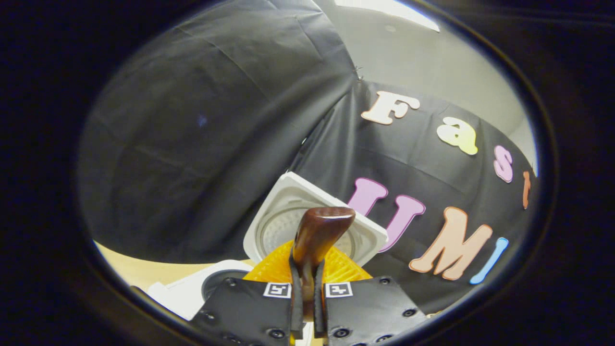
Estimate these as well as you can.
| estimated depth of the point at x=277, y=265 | 9 cm |
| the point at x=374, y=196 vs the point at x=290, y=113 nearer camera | the point at x=374, y=196 |
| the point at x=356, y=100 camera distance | 78 cm |
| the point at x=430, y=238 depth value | 38 cm |
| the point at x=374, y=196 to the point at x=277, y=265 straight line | 52 cm |
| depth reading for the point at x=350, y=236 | 23 cm |
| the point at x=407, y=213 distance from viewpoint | 46 cm |
